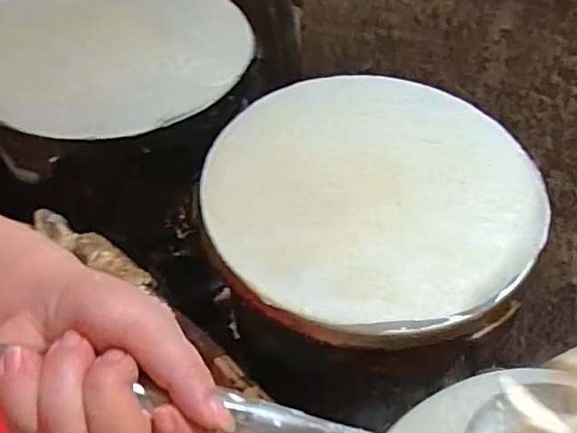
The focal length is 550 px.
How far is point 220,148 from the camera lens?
67.7 cm

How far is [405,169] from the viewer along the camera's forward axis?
639 mm

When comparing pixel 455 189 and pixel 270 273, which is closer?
pixel 270 273

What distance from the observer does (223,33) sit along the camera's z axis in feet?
2.716

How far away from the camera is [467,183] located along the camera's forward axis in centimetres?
62.4

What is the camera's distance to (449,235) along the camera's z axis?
57.7 cm

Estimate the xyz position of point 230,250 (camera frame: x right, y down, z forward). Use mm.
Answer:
(-57, 35, 567)

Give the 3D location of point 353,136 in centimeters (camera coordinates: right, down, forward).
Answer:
(8.2, -9.8, 68.6)

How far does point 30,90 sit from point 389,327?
59.8 centimetres

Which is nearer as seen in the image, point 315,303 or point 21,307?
point 21,307

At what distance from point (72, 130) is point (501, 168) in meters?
0.517

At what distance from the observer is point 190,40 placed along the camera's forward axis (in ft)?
2.699

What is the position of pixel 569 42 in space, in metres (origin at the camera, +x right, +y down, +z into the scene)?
(0.394, -0.245, 0.752)

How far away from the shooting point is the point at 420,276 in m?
0.547

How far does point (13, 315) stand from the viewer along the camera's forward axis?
246mm

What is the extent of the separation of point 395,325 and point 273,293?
122 mm

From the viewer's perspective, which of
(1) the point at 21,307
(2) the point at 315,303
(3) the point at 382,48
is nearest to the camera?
(1) the point at 21,307

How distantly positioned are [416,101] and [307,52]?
0.985m

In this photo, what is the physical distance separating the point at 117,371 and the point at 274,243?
1.171 feet

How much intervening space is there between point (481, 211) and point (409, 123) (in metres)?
0.158

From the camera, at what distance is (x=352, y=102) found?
2.398 ft

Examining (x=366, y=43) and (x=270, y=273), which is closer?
(x=270, y=273)

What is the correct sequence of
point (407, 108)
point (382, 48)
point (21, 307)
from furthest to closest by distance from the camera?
1. point (382, 48)
2. point (407, 108)
3. point (21, 307)
